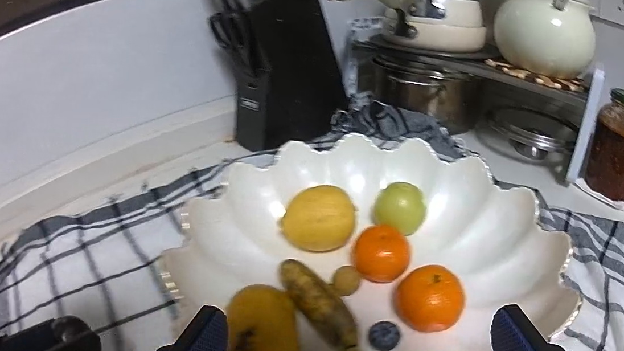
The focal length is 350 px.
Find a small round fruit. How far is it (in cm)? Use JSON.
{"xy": [428, 296], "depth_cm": 22.1}
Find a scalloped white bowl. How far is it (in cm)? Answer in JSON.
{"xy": [479, 229], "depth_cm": 30.5}
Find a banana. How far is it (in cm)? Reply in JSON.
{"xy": [320, 304], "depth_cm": 21.8}
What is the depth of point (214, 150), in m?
0.482
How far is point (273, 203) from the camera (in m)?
0.313
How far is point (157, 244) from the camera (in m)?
0.308
